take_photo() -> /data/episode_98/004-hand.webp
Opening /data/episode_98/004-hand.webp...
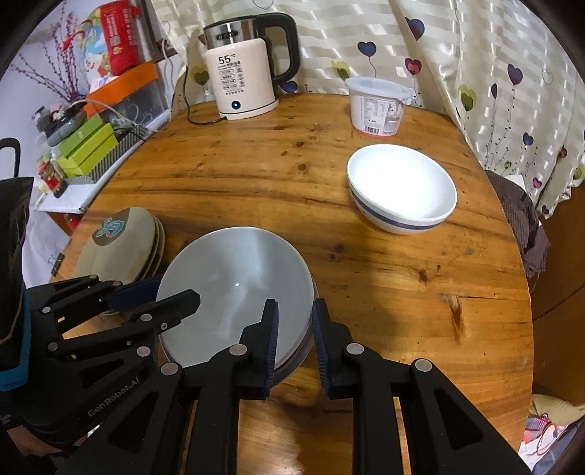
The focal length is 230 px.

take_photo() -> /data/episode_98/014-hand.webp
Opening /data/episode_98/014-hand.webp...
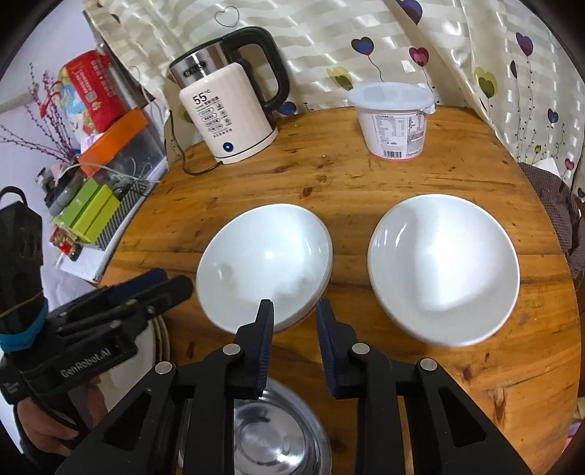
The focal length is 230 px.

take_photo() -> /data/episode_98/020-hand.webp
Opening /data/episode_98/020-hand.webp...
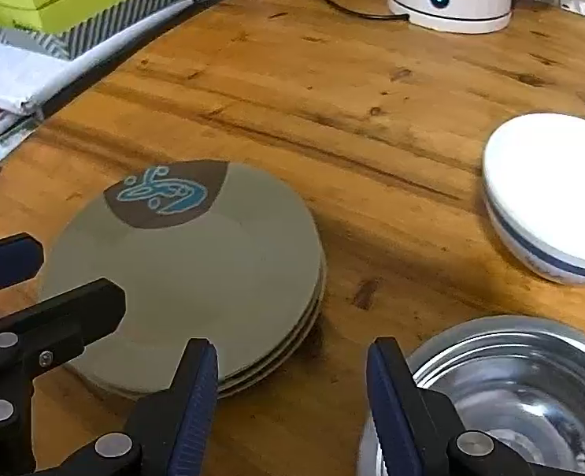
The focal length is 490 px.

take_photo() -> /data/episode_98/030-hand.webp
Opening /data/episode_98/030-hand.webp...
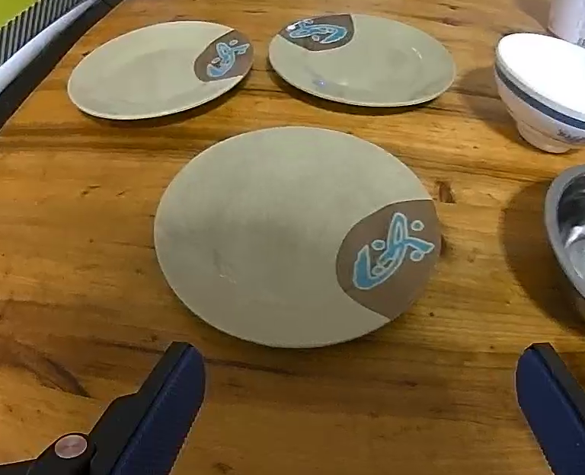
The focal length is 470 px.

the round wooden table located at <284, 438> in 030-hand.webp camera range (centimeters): 18
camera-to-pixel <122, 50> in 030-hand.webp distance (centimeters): 36
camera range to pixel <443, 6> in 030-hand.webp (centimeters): 48
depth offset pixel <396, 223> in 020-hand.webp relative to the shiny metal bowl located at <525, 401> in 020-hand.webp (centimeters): 9
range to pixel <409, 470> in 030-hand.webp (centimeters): 17
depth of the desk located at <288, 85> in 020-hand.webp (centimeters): 40
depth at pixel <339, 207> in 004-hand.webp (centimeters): 25
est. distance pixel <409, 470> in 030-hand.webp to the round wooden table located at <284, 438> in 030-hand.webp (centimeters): 5
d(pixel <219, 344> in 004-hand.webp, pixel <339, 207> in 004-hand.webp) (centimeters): 19
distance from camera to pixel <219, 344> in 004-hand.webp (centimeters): 15
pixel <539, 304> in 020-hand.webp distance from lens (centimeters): 24
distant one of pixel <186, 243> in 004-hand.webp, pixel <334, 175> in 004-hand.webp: pixel <334, 175> in 004-hand.webp
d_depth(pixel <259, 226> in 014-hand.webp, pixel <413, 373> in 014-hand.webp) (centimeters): 13
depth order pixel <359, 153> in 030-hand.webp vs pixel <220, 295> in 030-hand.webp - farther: pixel <359, 153> in 030-hand.webp
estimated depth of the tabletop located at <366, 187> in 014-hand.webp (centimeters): 26
